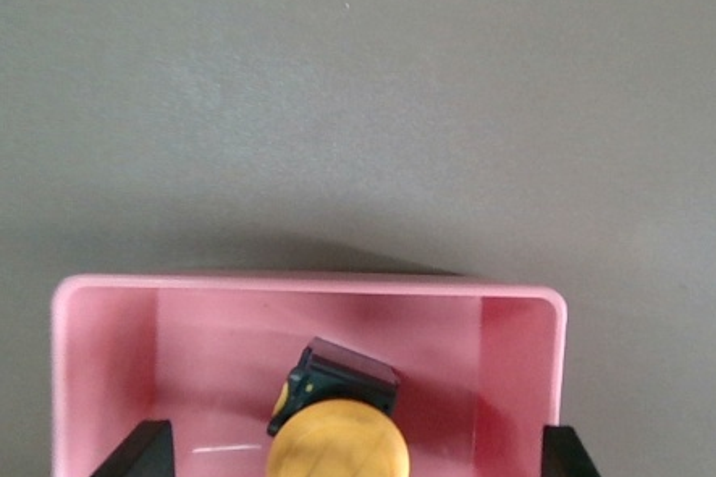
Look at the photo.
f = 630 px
<question>Will a move to the left bring the gripper farther from the pink bin at column 197, row 351? Answer in JSON.</question>
<answer>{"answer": false}</answer>
<question>When the pink bin at column 197, row 351 is moved to the yellow button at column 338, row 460, is the motion up or down in the image? Answer in JSON.</question>
<answer>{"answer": "down"}</answer>
<question>Compared with the pink bin at column 197, row 351, is the yellow button on the right or the left in the picture? Answer in JSON.</question>
<answer>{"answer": "right"}</answer>
